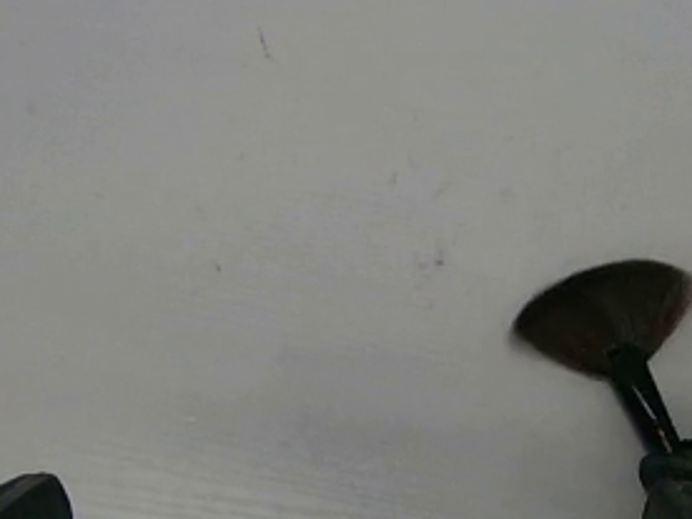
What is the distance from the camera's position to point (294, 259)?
424 mm

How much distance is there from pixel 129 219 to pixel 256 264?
0.189 ft

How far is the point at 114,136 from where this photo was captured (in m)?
0.442

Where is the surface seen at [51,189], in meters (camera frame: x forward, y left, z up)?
(0.428, 0.125, 0.029)

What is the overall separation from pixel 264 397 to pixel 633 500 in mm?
157

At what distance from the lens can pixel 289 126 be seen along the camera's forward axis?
17.80 inches

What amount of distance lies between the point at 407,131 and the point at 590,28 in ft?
0.370

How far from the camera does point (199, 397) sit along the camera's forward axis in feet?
1.291

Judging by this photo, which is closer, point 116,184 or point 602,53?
point 116,184

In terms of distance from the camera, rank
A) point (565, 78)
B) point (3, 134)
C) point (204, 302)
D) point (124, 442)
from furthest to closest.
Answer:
point (565, 78) > point (3, 134) > point (204, 302) > point (124, 442)

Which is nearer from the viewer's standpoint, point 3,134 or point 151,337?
point 151,337

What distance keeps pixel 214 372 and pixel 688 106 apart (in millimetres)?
261

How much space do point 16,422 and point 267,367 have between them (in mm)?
100

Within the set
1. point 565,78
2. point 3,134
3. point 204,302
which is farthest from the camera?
point 565,78

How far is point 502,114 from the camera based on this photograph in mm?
465

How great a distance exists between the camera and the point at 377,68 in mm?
470

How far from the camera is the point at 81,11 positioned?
18.46 inches

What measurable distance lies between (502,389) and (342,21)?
0.634 feet

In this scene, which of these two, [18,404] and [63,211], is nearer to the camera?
[18,404]

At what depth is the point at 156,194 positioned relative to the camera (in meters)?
0.431

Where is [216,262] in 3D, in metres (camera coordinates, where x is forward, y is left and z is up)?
(0.420, 0.054, -0.002)

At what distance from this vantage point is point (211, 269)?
41.8 cm

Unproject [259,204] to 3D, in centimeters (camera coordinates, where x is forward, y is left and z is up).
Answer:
(43.4, 3.7, 2.3)
